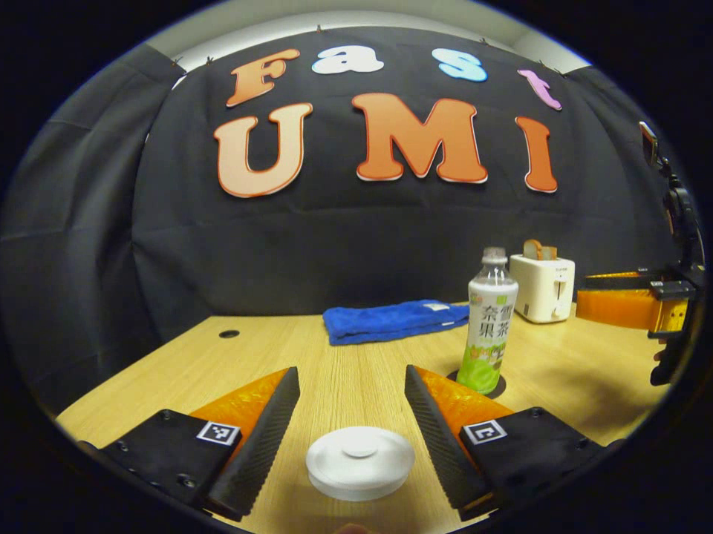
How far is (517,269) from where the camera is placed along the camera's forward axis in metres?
0.565

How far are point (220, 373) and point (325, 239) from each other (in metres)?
0.453

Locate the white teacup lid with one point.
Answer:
(360,461)

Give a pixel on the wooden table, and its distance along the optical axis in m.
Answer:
(348, 356), 0.462 m

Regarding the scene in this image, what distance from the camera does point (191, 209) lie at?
588 millimetres

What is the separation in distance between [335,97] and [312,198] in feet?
1.229

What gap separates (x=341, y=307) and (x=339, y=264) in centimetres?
14.3

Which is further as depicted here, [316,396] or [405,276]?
[405,276]

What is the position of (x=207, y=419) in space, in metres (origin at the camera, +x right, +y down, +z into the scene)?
(-0.064, 0.075, 0.067)

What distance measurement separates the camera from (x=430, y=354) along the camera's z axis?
428 millimetres

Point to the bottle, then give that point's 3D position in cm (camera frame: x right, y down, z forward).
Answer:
(492,327), at (16.4, 8.2, 24.5)

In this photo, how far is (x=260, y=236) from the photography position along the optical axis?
628 millimetres

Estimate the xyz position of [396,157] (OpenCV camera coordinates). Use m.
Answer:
(0.108, -0.326, 0.557)

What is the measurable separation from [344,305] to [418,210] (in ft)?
1.196

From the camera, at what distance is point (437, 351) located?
17.34 inches

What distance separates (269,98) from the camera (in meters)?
0.530

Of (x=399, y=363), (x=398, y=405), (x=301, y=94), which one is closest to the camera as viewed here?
(x=398, y=405)

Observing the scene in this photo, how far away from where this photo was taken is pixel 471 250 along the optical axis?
0.625 m

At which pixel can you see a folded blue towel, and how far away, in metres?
(396, 320), 0.550 metres

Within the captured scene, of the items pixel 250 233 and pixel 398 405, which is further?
pixel 250 233

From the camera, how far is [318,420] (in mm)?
258
